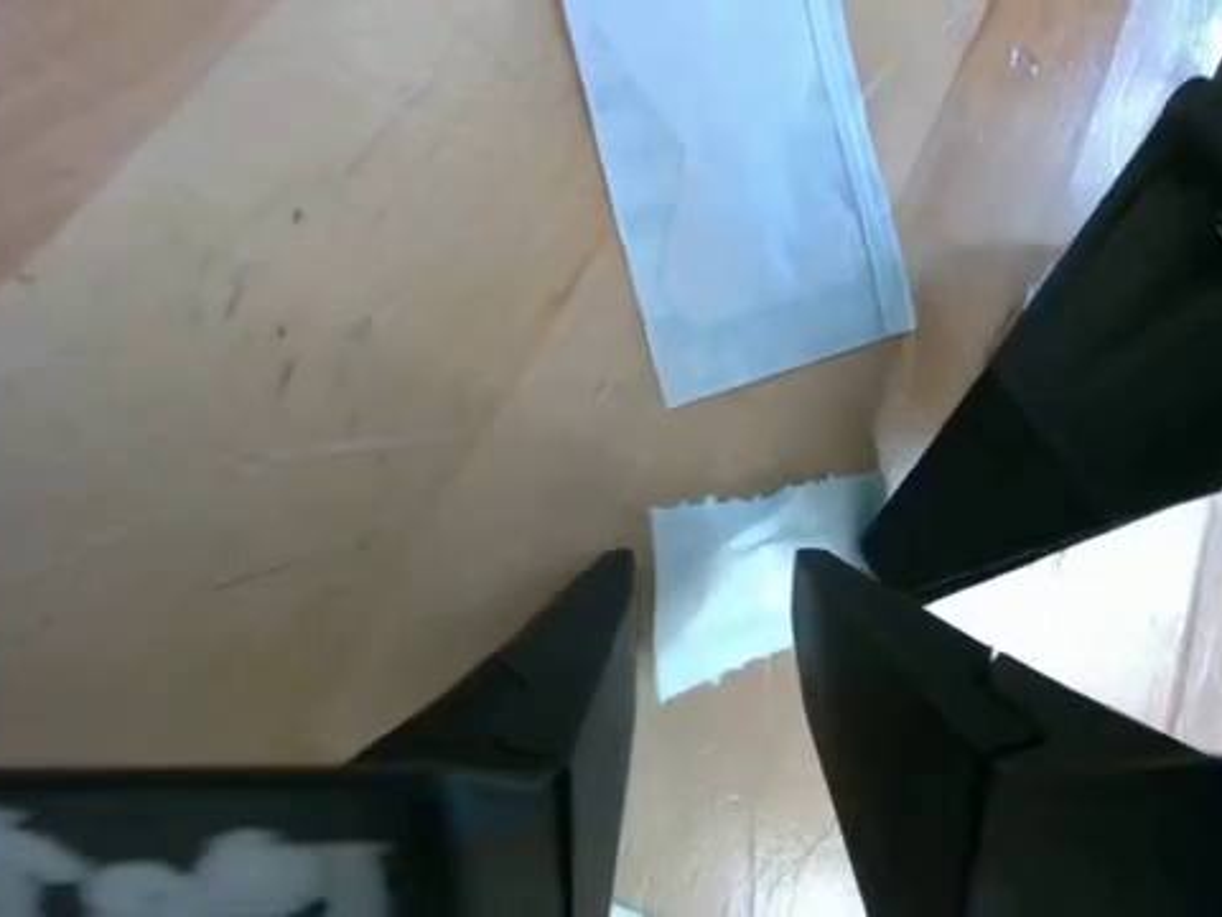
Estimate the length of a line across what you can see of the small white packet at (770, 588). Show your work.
Physical size ≈ 2.4 cm
Endpoints: (754, 497), (781, 650)
Apparent size = √((781 − 754)² + (650 − 497)²) = 155 px
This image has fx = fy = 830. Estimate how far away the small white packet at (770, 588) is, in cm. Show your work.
Distance = focal length × physical size / apparent size = 830 × 2.4 / 155 = 12.9 cm
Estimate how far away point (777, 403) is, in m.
0.129
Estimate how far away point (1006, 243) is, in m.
0.171
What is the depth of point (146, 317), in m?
0.080
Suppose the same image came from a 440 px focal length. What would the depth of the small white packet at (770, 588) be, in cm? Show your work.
Distance = focal length × physical size / apparent size = 440 × 2.4 / 155 = 6.8 cm
